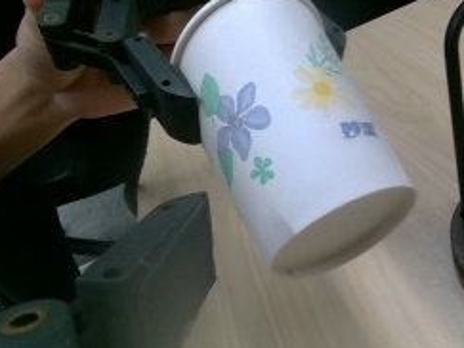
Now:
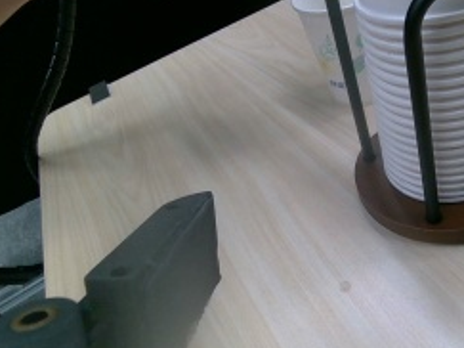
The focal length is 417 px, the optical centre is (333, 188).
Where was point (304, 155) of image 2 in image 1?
hidden
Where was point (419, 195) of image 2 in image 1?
out of view
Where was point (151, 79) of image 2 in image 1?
hidden
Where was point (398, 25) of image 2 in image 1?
out of view
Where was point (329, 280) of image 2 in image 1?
out of view
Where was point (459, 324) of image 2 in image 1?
out of view
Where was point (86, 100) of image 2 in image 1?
hidden
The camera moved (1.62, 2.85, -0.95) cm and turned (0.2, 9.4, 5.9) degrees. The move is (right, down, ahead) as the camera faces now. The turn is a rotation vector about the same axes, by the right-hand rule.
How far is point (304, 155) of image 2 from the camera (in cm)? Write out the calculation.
Match in image 1: hidden, so can't triangulate
Depth ≈ 29.4 cm
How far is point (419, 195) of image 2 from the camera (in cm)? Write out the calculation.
Match in image 1: out of view, so can't triangulate
Depth ≈ 22.0 cm
